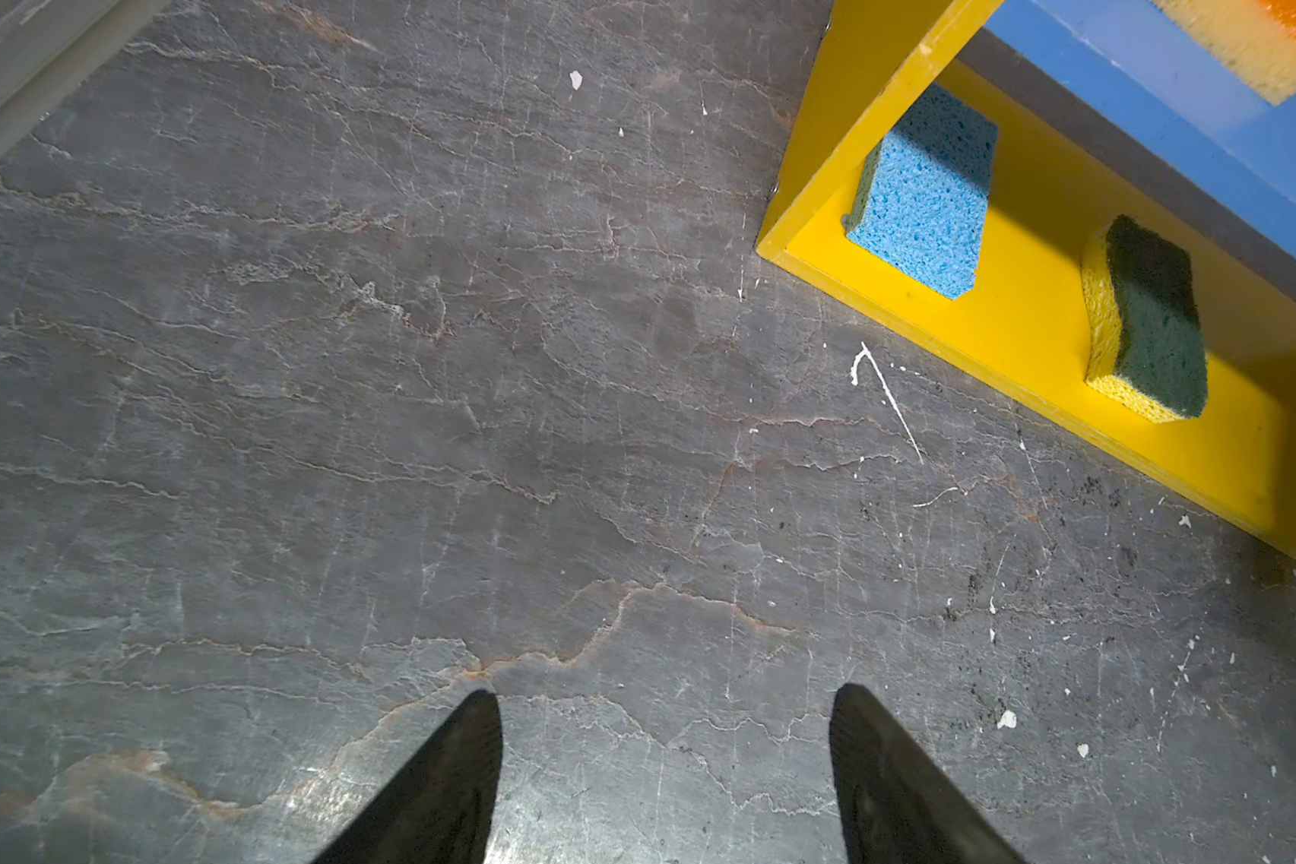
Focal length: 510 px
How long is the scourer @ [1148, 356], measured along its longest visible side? Approximately 4.6 inches.
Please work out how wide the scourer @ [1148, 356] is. roughly 2.6 inches
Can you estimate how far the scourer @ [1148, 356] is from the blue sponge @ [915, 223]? Best guess: 6.5 inches.
